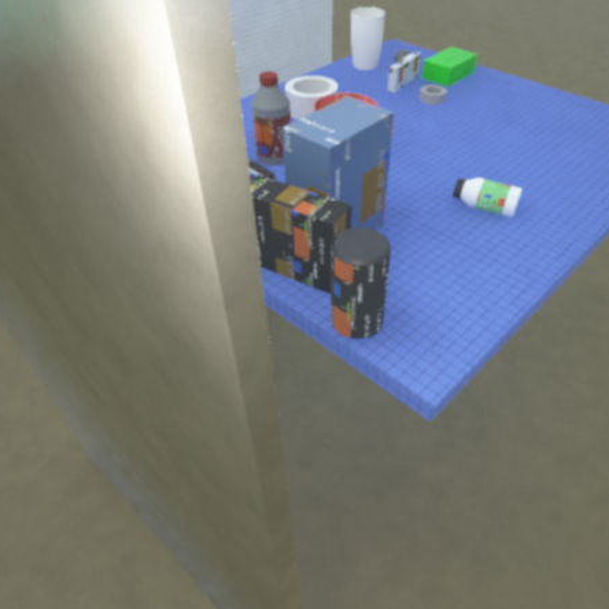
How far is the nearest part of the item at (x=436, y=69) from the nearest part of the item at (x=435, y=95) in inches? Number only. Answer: 2.0
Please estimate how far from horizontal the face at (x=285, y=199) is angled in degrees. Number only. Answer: 1
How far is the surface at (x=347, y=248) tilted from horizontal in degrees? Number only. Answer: 1
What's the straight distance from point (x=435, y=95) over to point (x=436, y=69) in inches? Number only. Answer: 4.5
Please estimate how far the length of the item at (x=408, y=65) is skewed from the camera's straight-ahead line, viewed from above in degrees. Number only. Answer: 37
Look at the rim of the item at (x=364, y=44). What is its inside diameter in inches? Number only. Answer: 2.8
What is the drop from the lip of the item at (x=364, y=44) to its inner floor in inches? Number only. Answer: 4.2
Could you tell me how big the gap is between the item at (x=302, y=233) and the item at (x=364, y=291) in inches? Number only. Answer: 0.9
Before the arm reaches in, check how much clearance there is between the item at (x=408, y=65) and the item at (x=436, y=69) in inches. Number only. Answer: 0.5
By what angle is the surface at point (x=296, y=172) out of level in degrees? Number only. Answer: 90
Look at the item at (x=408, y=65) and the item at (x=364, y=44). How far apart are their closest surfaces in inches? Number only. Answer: 3.2
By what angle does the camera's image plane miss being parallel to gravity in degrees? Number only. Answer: 44
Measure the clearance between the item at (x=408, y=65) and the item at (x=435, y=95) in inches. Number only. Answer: 2.2
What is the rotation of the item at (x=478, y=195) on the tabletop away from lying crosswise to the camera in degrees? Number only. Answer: 29
